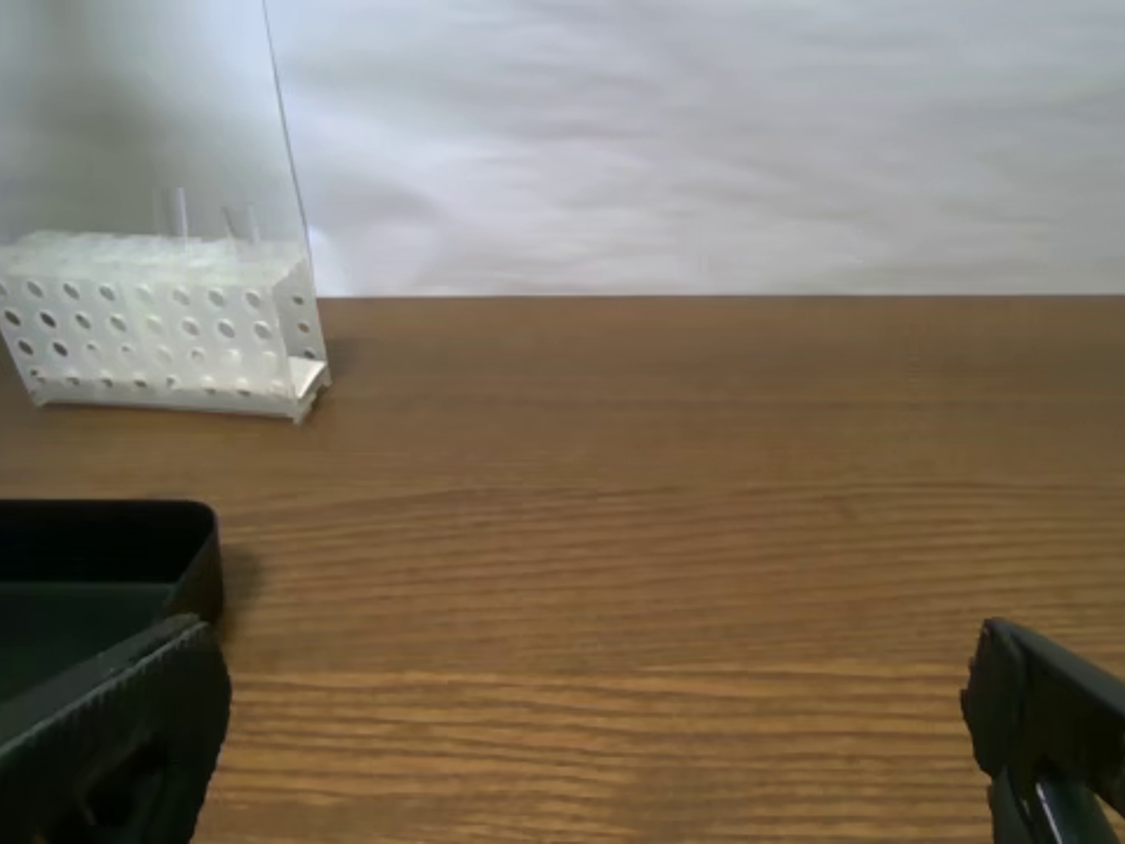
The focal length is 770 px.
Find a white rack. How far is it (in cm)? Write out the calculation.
Position in the image: (146, 320)
Edge pixels: (149, 404), (157, 237)
Span in pixels = √((157 - 149)² + (404 - 237)²) = 167 px
Actual span ≈ 10.1 cm
Depth = focal length · actual span / span in pixels = 770 · 10.1 / 167 = 46.6 cm
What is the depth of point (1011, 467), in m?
0.432
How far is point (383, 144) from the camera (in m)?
0.561
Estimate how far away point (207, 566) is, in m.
0.304
